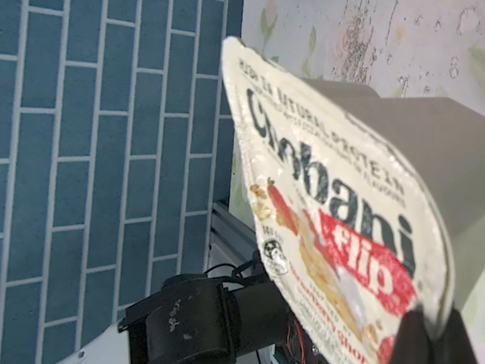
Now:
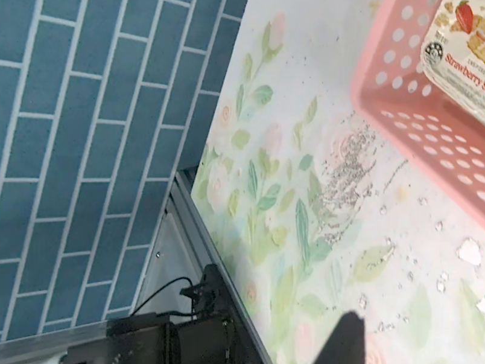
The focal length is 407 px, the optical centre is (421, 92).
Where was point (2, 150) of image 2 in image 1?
[47, 198]
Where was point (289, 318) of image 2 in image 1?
hidden
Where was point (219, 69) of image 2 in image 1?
hidden
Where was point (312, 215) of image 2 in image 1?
hidden
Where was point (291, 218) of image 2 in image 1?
hidden
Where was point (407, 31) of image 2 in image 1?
out of view
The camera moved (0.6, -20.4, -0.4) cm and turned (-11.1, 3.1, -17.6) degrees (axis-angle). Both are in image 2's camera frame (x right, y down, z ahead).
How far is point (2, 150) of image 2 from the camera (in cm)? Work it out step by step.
Same point in image 1: (47, 198)
Lens distortion: small, but non-square pixels can throw off triangulation
Depth ≈ 53.0 cm
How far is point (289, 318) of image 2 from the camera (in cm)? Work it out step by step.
Same point in image 1: hidden, so can't triangulate
Depth ≈ 42.7 cm
